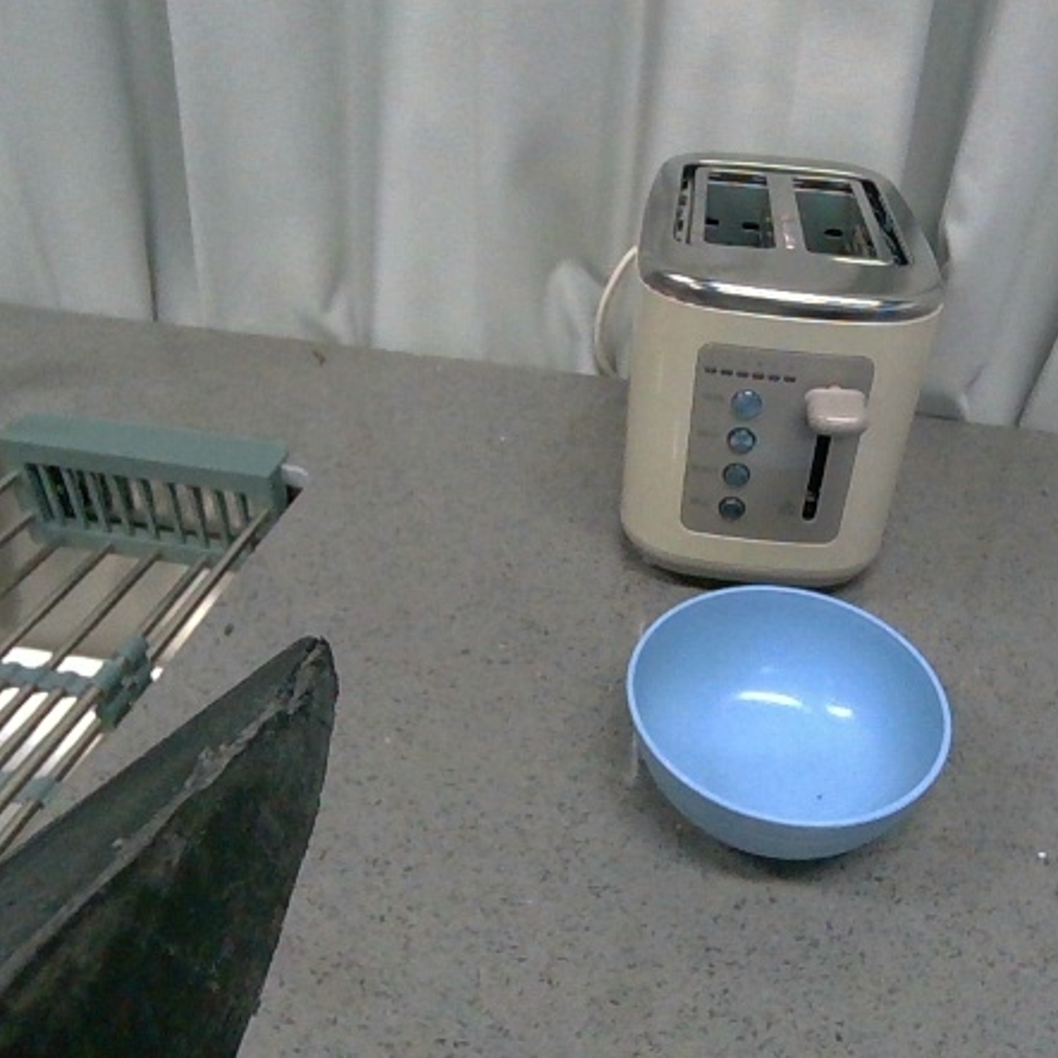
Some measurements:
* **the blue bowl width (real):** 13.5 centimeters
* **the toaster depth:** 45.2 centimeters
* **estimated depth of the blue bowl:** 45.7 centimeters
